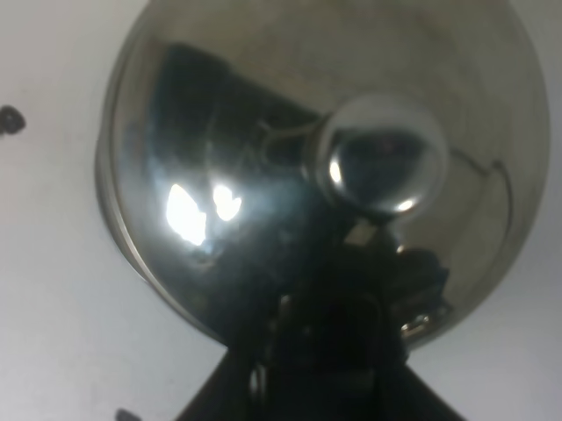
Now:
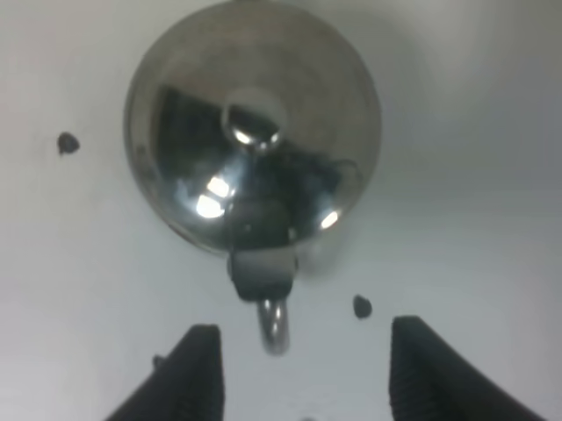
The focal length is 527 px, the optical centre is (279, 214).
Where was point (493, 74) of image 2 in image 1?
out of view
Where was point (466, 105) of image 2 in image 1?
[548, 85]
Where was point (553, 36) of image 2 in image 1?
out of view
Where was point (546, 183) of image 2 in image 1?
out of view
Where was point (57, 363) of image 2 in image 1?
out of view
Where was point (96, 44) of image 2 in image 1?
out of view
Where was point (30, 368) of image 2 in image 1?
out of view
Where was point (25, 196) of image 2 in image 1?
out of view
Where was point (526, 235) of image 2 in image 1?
out of view
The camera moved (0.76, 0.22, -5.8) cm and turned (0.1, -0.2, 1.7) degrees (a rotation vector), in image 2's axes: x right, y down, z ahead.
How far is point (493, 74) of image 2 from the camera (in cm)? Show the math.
In image 1: out of view, so can't triangulate
Depth by eye ≈ 24.7 cm
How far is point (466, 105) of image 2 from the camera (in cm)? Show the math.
In image 1: (548, 85)
Lens distortion: small
With the camera's turn undone = (548, 85) rotated by (-0.1, 0.2, -1.7) degrees = (546, 78)
Parallax in x = 546 - 466 = 80 px
Pixels from centre = 546 - 279 = 267 px
Depth = (focal length · move right - pixels from centre · move ahead) / parallax = (527 · 0.76 - 267 · (-5.8)) / 80 = (400.52 - (-1548.6)) / 80 = 1949.12 / 80 = 24.4 cm
